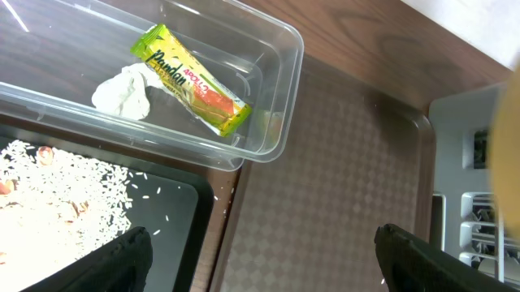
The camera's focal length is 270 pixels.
1. If the robot grabbed the snack wrapper when it meant to grab the white tissue, did it err to the left or right?
Right
2. If I exchange the positions of the white tissue and the snack wrapper, which way does the white tissue travel in this photo, right or left?
Right
